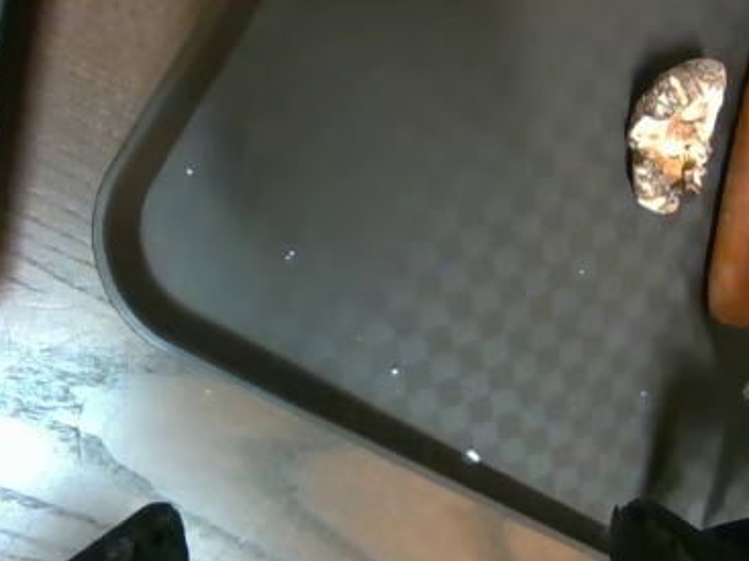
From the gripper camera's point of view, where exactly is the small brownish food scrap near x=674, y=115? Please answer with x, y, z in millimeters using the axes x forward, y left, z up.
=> [281, -116, 79]
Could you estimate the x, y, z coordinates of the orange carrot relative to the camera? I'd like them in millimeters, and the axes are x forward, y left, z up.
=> [316, -166, 31]
